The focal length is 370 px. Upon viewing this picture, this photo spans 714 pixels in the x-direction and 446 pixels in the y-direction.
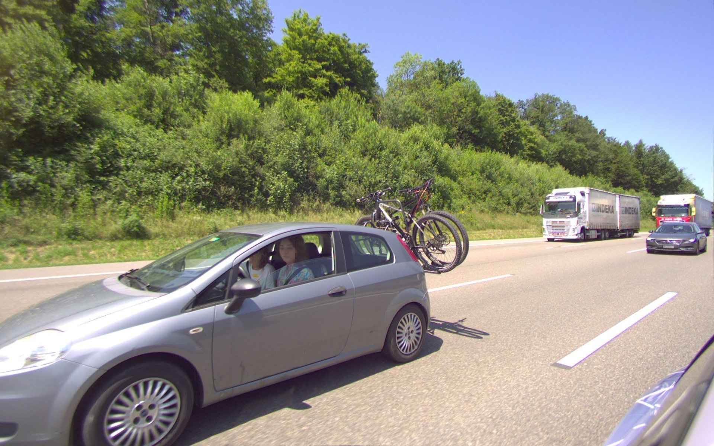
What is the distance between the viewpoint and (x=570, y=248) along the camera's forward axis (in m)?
19.5

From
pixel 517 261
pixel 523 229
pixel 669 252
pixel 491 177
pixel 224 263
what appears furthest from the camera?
pixel 491 177

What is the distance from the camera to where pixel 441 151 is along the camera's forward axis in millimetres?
41593

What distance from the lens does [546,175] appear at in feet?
202

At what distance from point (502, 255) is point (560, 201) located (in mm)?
15564

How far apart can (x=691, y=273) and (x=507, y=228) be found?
28797mm

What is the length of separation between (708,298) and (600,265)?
5.47 meters

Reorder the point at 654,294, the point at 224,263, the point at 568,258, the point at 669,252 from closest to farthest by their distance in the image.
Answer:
the point at 224,263 → the point at 654,294 → the point at 568,258 → the point at 669,252

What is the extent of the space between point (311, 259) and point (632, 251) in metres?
20.1

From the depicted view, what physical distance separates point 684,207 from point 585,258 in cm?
3007

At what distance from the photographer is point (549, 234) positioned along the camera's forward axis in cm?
2808

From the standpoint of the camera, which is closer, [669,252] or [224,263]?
[224,263]

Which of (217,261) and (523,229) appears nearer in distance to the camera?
(217,261)

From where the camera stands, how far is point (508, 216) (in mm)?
41845

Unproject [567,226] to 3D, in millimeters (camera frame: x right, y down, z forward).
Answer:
(15753, 578, 27017)

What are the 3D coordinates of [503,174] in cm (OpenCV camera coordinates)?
(2005, -557, 4881)

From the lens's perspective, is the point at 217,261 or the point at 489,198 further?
the point at 489,198

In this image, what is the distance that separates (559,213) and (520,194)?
62.7 feet

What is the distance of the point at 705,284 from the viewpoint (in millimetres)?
8495

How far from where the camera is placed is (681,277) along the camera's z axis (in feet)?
31.1

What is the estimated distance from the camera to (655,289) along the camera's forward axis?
7923 millimetres

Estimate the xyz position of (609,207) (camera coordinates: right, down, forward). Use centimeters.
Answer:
(2155, -90, 3089)

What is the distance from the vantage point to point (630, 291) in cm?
775
